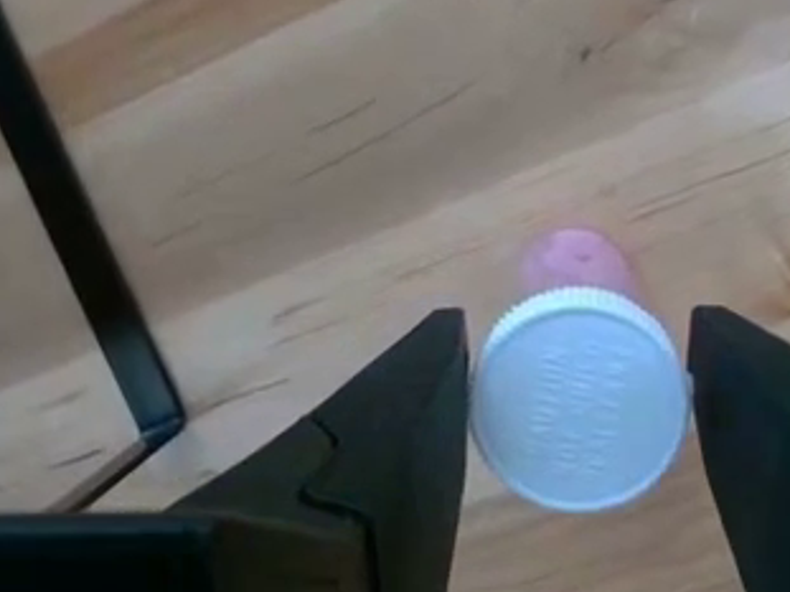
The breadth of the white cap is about 2.6 cm.
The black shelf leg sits 17.5 cm from the camera.
